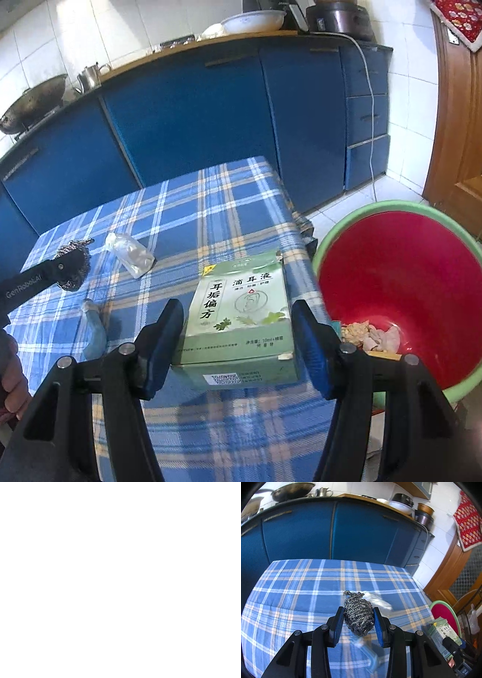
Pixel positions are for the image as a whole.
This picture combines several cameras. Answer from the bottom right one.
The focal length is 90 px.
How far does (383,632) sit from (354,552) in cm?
55.4

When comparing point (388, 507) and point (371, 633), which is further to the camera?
point (388, 507)

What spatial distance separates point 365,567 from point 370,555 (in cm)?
38.2

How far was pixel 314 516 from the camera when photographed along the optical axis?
0.991ft

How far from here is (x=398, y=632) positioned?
0.068m

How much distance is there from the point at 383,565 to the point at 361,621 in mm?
271

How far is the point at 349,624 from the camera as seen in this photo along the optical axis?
10.8 centimetres

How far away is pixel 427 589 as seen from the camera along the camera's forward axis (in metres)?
1.064

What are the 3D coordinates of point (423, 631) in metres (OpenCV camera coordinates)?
(0.153, 0.111, 0.162)

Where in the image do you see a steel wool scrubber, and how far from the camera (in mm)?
(358, 614), 104 mm

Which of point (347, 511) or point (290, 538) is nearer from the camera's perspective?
point (290, 538)

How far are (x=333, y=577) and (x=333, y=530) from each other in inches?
12.28

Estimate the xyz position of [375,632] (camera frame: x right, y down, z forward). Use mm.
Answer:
(30, 89, 156)

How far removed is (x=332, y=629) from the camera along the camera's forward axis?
71 millimetres

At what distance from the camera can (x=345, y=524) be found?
0.403 metres

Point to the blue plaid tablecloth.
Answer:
(301, 587)

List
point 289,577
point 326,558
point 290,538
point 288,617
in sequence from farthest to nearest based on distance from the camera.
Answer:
point 326,558 → point 290,538 → point 289,577 → point 288,617

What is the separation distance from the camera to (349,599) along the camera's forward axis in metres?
0.125

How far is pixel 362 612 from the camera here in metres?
0.104
